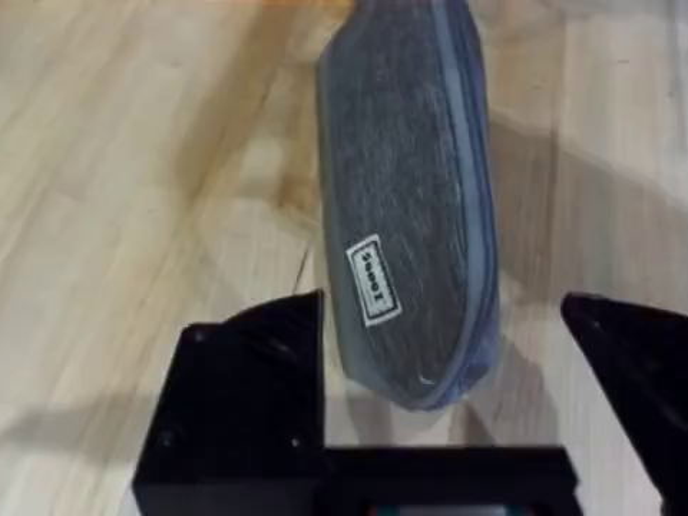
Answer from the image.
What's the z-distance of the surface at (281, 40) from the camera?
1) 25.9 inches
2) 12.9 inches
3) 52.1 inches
2
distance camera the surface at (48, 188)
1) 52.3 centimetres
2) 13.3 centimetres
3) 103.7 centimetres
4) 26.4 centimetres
4
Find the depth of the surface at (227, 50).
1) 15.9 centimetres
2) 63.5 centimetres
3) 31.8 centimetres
3
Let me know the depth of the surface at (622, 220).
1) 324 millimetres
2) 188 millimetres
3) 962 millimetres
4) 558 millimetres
1
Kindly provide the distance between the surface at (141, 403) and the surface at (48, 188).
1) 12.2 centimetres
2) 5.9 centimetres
1
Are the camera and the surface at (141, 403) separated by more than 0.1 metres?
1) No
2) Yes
2
